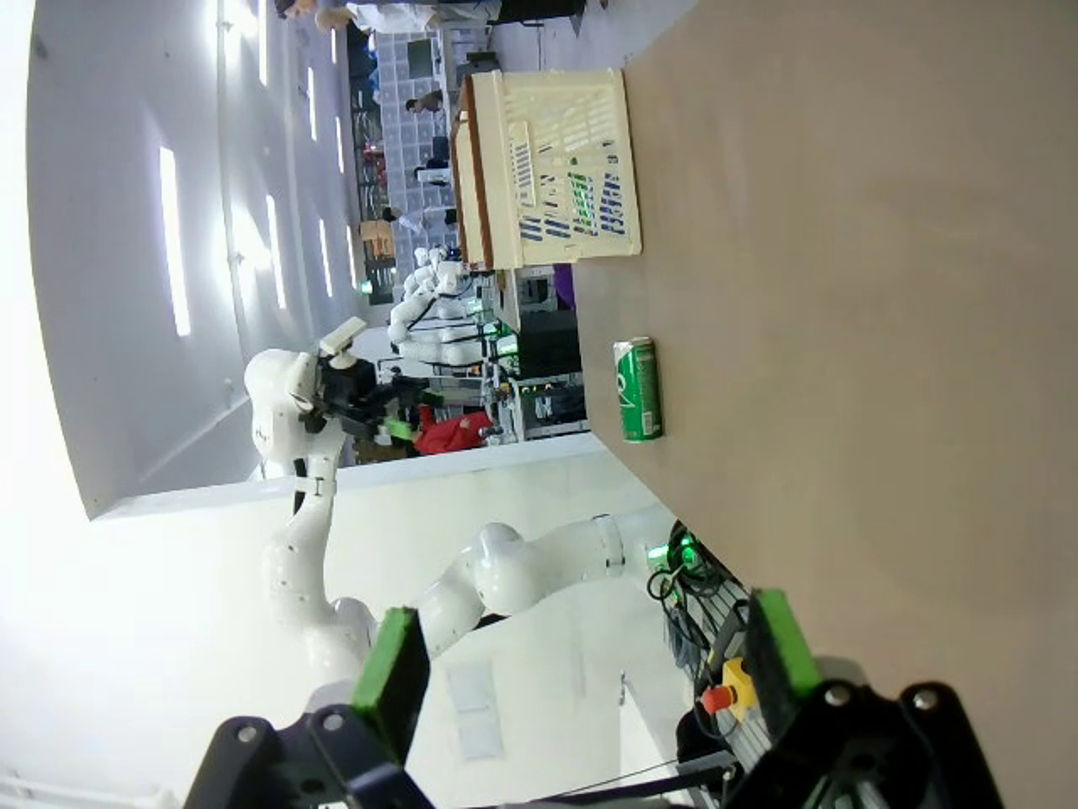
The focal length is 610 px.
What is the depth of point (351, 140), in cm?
538.4
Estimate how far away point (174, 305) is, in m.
2.515
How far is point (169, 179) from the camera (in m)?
2.417
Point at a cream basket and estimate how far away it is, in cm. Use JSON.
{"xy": [556, 166], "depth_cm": 69.1}
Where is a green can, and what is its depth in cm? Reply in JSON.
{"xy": [635, 390], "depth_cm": 75.2}
